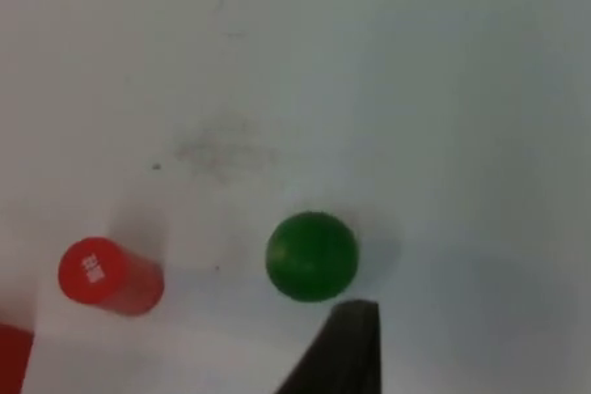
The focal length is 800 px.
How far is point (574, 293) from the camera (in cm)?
40.7
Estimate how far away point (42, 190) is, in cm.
41.3
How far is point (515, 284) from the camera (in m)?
0.41
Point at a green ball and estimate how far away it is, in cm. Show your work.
Location: (313, 249)
Endpoints: (266, 257), (358, 257)
Apparent size = 358 - 266 = 92 px
True size: about 4.3 cm
Distance from the camera = focal length * true size / apparent size = 800 * 4.3 / 92 = 37.4 cm
